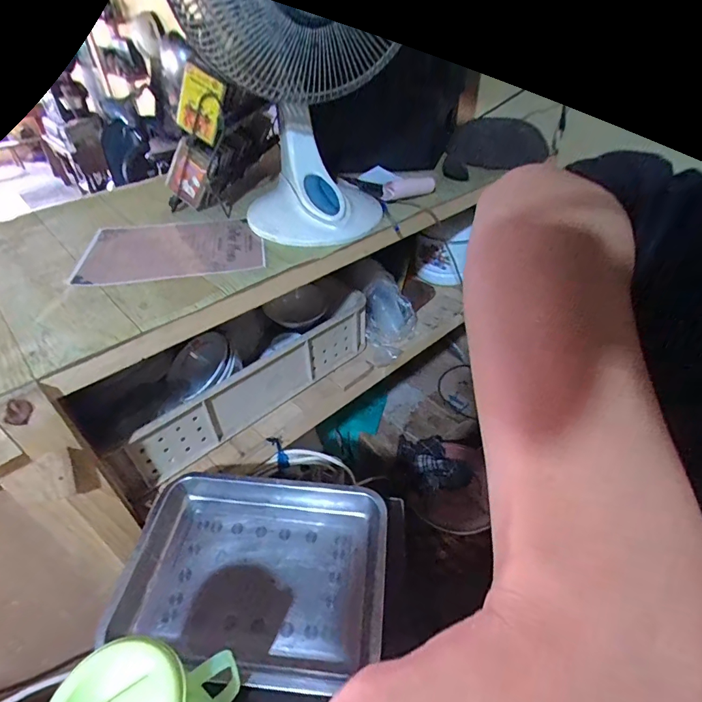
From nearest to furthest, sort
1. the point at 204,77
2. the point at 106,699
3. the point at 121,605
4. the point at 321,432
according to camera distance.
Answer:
1. the point at 106,699
2. the point at 121,605
3. the point at 204,77
4. the point at 321,432

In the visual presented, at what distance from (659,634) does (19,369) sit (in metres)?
0.623

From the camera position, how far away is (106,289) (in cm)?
65.1

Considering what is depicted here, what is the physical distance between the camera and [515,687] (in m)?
0.084

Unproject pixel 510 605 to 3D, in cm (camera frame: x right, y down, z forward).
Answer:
(3.7, 6.0, 9.9)

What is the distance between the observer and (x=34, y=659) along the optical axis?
26.53 inches

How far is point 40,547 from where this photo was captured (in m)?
0.609

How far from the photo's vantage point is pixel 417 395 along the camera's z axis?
1.633m

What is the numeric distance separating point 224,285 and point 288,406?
326 mm

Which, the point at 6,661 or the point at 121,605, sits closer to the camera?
the point at 121,605

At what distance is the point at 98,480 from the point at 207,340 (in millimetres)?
366

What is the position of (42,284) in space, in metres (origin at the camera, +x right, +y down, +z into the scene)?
(-0.491, -0.106, 0.671)

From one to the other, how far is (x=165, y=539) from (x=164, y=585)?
6.3cm

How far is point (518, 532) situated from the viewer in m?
0.110

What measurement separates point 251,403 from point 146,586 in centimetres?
37.9

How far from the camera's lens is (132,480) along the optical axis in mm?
721

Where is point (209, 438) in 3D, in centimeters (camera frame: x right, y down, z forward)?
(-26.9, 16.6, 79.8)

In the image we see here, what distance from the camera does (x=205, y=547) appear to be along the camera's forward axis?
632mm

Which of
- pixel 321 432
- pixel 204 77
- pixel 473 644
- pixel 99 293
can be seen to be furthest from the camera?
pixel 321 432

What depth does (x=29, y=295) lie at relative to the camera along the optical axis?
64.6 centimetres

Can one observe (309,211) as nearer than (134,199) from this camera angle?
Yes

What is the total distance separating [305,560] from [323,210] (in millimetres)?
592

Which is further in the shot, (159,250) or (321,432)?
(321,432)
